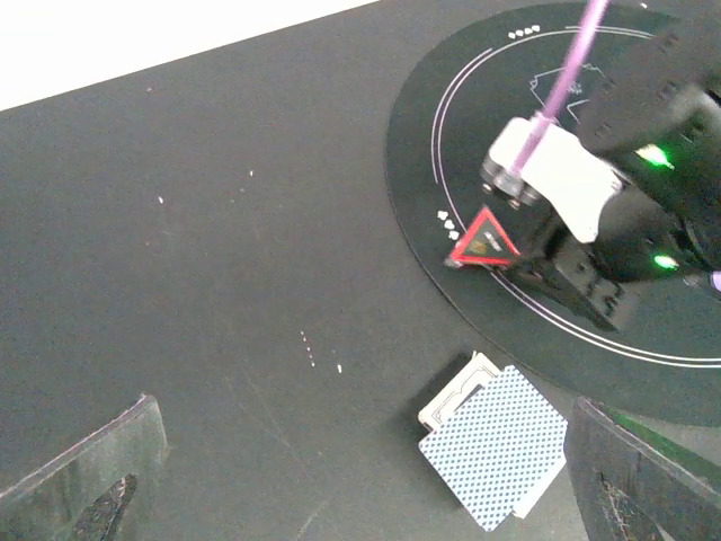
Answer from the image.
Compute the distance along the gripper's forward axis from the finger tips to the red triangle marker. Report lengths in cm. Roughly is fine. That'd be 25 cm.
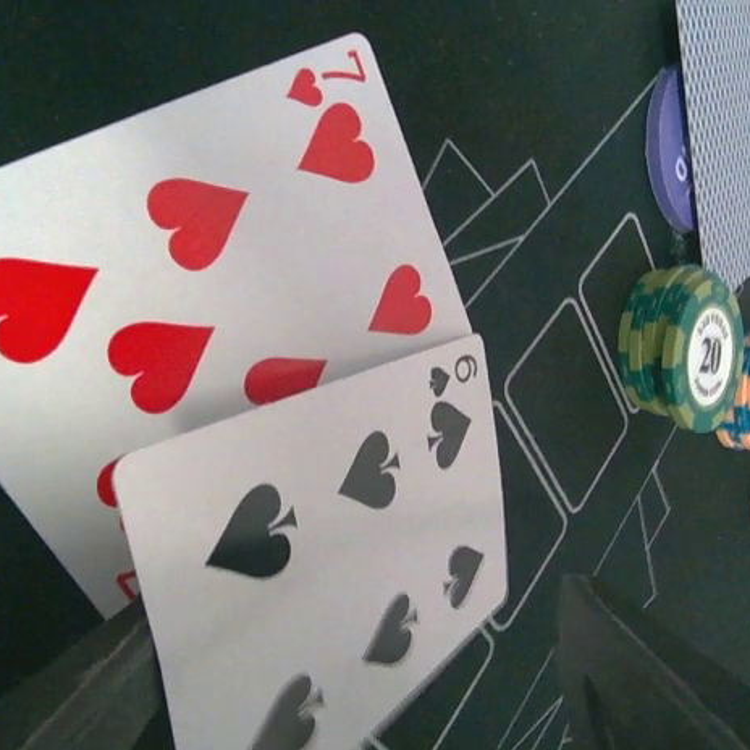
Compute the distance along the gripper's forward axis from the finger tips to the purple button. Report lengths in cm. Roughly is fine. That'd be 11 cm.
